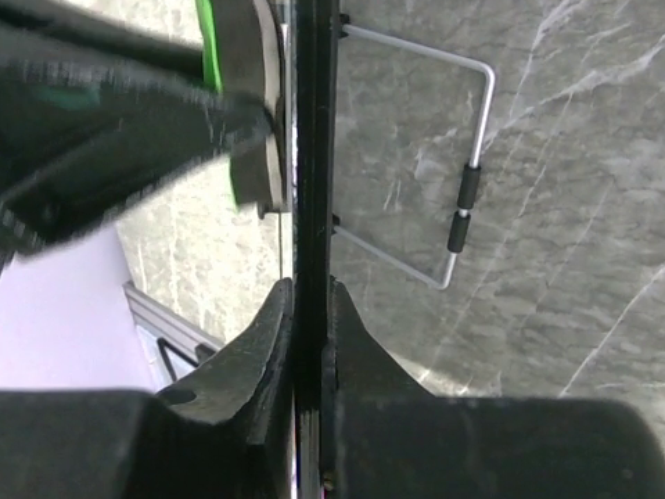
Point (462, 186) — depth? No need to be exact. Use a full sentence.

Point (462, 186) lies at roughly 32 centimetres from the camera.

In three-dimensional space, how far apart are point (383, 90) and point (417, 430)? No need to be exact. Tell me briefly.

Straight-line distance, point (383, 90) to point (417, 430): 32 centimetres.

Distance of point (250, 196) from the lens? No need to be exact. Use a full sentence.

Point (250, 196) has a depth from the camera of 18 centimetres.

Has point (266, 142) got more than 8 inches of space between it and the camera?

no

